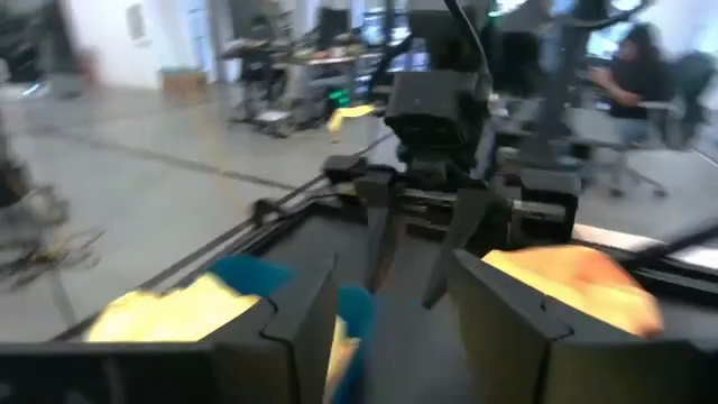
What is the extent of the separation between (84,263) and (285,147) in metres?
2.42

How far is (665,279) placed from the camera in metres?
0.49

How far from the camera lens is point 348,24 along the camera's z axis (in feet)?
14.79

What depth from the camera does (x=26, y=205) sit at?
2.44 metres

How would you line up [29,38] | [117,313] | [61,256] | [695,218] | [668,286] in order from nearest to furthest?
[117,313]
[668,286]
[61,256]
[695,218]
[29,38]

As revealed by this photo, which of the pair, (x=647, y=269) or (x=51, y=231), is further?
(x=51, y=231)

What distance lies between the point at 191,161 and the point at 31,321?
2.23 metres

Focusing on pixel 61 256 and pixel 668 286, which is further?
pixel 61 256

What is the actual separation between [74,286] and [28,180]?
3.825 feet

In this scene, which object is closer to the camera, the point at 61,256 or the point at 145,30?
the point at 61,256

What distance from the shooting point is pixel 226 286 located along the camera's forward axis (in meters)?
0.40

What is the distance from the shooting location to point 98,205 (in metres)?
2.69

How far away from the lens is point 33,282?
1.89 m

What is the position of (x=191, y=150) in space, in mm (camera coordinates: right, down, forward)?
(-1855, -593, 3930)

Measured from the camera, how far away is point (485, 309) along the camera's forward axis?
0.08m

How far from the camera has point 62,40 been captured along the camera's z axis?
476.5 cm

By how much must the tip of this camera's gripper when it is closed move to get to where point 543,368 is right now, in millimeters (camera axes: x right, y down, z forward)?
(20, 8, -49)

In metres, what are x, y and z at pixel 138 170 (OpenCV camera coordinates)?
(-2.084, -0.331, 3.361)

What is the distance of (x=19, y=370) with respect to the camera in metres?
0.04

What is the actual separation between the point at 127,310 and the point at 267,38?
15.562ft

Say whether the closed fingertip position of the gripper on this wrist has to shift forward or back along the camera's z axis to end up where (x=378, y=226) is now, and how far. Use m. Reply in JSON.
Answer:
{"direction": "forward", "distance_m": 0.150}

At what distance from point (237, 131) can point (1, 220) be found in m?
2.62

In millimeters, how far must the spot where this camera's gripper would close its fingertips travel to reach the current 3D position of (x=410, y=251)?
461

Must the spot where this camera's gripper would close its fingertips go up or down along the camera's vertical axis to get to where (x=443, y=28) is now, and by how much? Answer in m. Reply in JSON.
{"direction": "up", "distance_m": 0.137}

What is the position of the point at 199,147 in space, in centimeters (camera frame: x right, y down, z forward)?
(-181.1, -64.4, 402.3)

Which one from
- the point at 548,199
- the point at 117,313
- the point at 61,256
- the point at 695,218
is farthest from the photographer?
the point at 695,218

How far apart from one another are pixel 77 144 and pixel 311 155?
2546 millimetres
